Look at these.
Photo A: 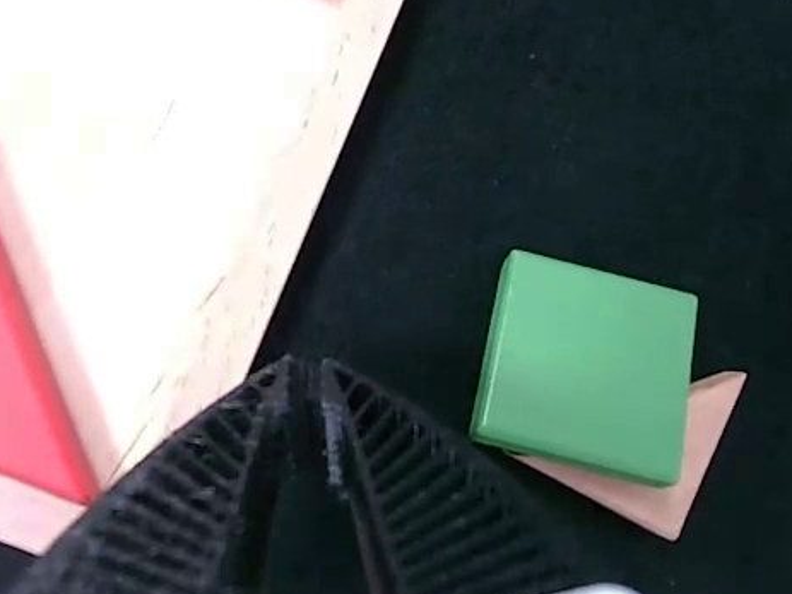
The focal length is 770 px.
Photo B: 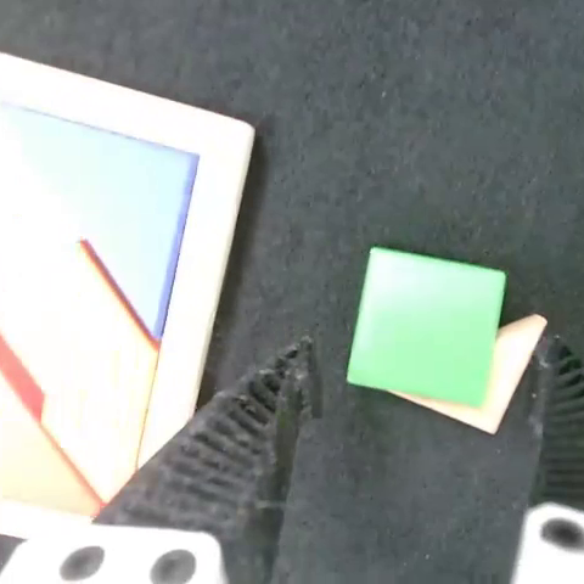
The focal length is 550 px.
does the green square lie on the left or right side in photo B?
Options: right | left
right
